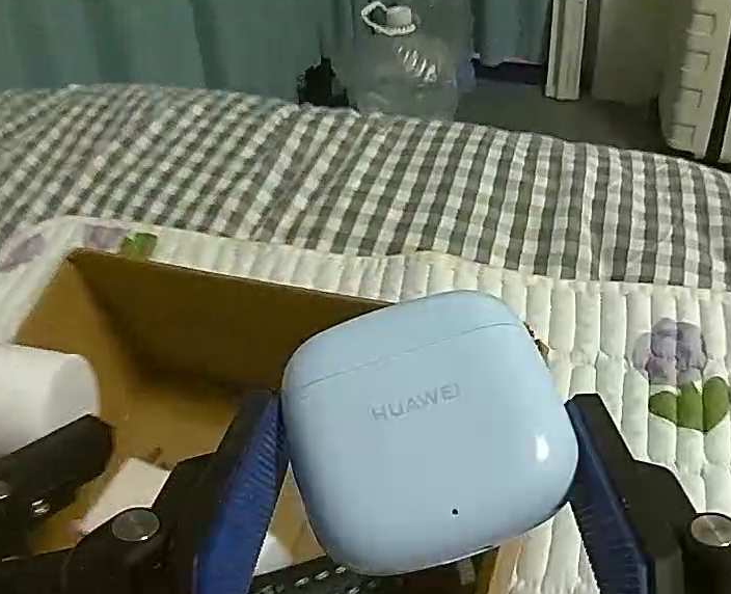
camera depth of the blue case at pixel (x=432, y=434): 0.098 metres.
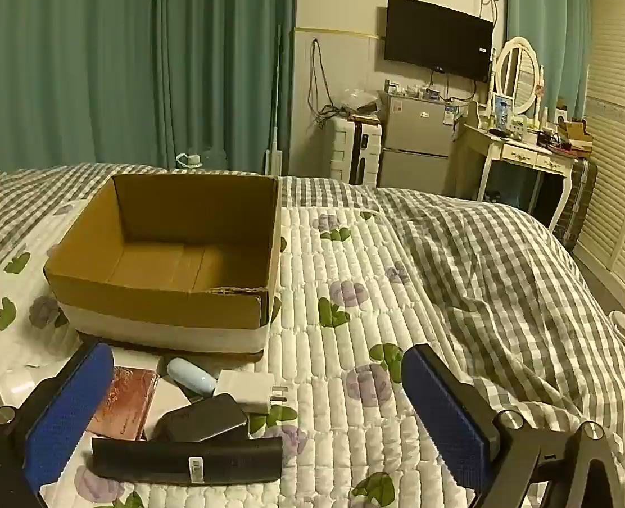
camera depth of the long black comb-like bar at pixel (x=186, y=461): 0.211 metres.
